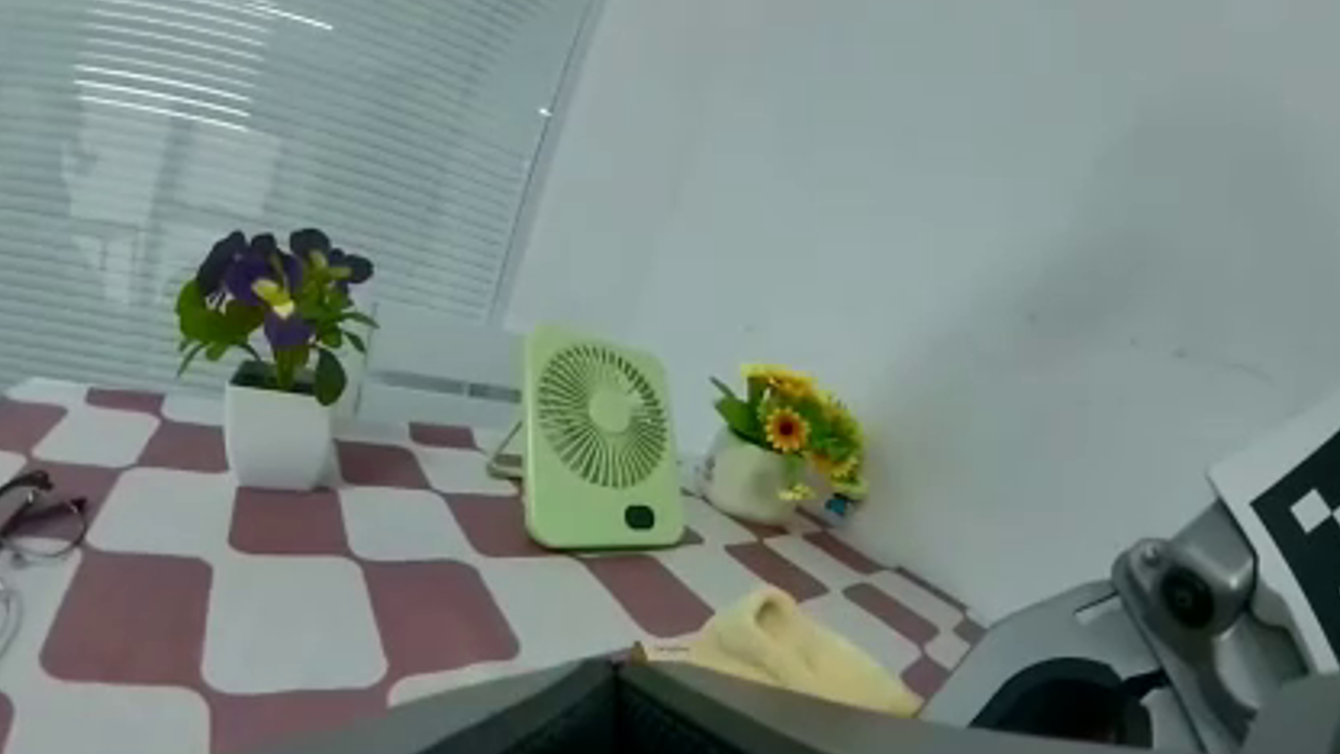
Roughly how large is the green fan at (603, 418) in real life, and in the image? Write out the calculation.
Real size ~ 16.2 cm
Opposite edges: (603, 339), (603, 549)
Size in pixels = 549 - 339 = 210 px
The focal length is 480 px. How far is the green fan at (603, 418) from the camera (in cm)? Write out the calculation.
Distance from the camera = focal length * real size / size in pixels = 480 * 16.2 / 210 = 37.0 cm
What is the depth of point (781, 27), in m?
0.696
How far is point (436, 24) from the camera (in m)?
0.612
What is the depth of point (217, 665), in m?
0.142
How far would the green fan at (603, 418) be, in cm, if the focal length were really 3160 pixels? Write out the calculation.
Distance from the camera = focal length * real size / size in pixels = 3160 * 16.2 / 210 = 243.8 cm
